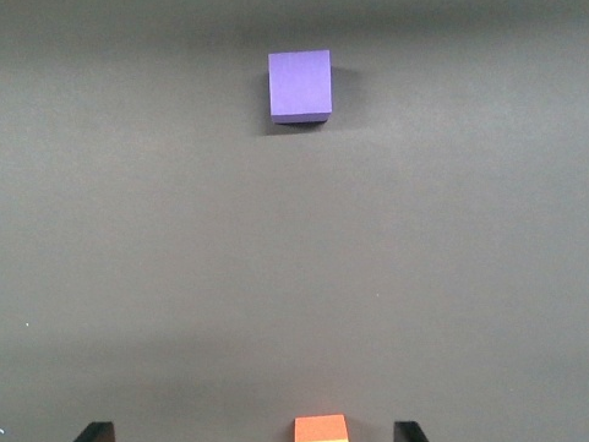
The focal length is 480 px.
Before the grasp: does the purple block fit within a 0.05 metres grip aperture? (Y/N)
N.
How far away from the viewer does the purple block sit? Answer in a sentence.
As far as I can tell, the purple block is 0.475 metres from the camera.
